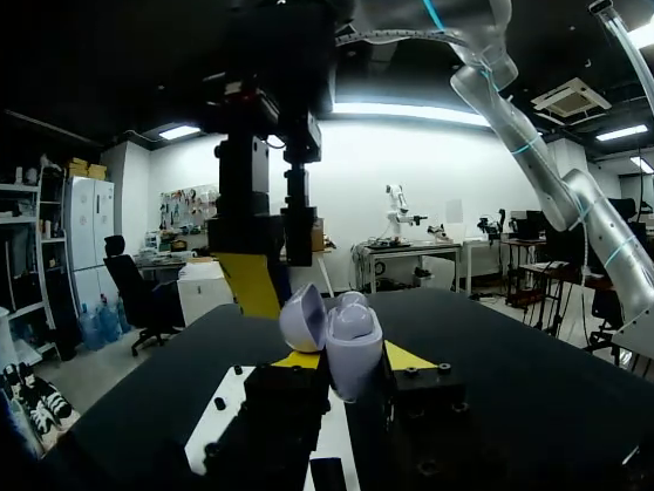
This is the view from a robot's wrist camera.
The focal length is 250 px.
Quick one: the spot at pixel (302, 381) nearer the lens than the spot at pixel (458, 204)?
Yes
In terms of depth, which comes first from the camera: the spot at pixel (291, 383) or the spot at pixel (161, 186)? Use a full sentence.
For the spot at pixel (291, 383) versus the spot at pixel (161, 186), closer to the camera is the spot at pixel (291, 383).
Camera distance of the spot at pixel (334, 266)? Use a full sentence.
In this image, the depth of the spot at pixel (334, 266) is roughly 3.11 metres.
How far back from the lens is the spot at pixel (393, 127)? Use a full sentence.
In camera coordinates, the spot at pixel (393, 127) has a depth of 3.08 metres.
I want to know how far the spot at pixel (190, 256) is from the camera. Use a full sentence.
The spot at pixel (190, 256) sits 2.71 metres from the camera.
